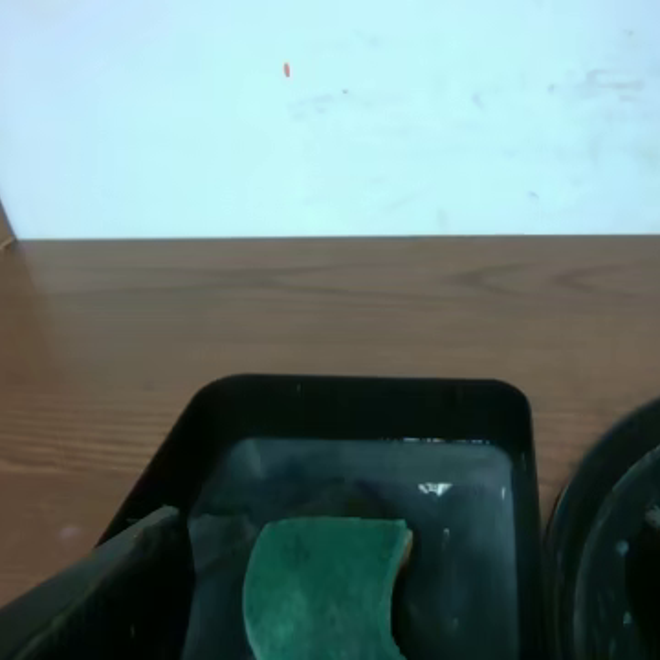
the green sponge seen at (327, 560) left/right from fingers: 3.5 centimeters to the left.
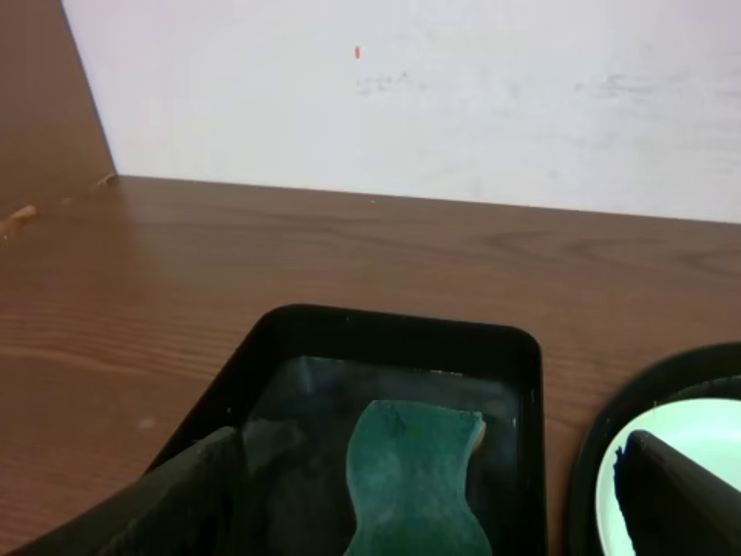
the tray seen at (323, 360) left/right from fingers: 8.1 centimeters to the left.
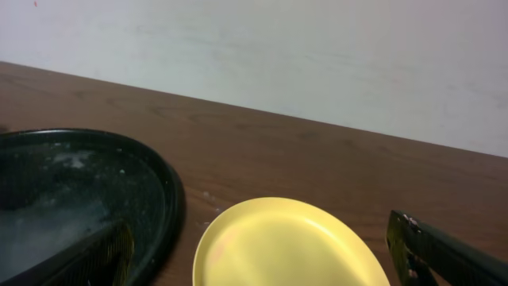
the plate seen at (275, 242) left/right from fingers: 2.6 centimeters to the right.
